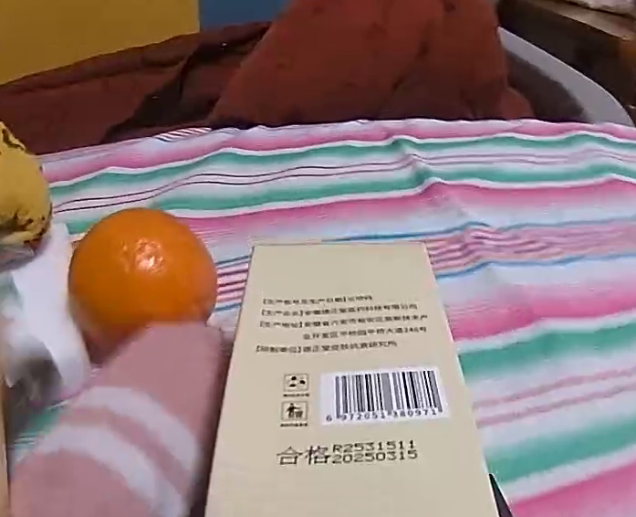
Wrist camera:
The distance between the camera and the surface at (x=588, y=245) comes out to 26 centimetres.
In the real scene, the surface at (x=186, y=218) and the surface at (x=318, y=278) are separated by 14 centimetres, point to point.
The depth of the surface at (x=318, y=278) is 15 centimetres.
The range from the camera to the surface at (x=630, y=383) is 18 centimetres.
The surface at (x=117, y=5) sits 75 centimetres from the camera.
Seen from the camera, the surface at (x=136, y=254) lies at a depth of 17 centimetres.
